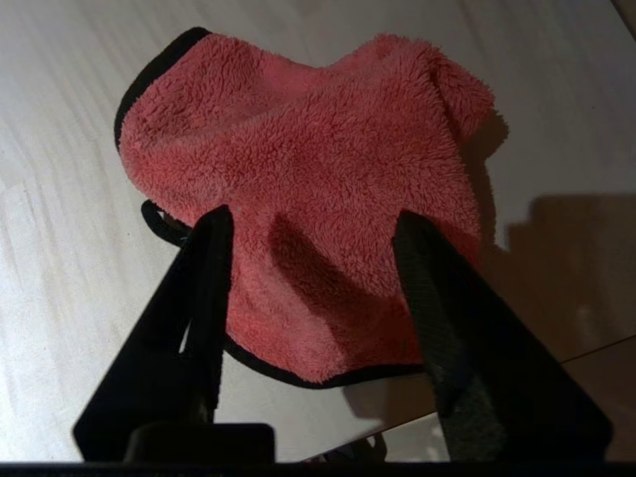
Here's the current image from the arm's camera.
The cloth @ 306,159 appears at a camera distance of 6.6 in.
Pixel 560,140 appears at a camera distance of 8.2 in.
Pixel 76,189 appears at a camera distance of 9.6 in.
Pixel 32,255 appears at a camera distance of 9.7 in.
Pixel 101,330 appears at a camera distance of 9.3 in.
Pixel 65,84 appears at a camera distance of 9.9 in.
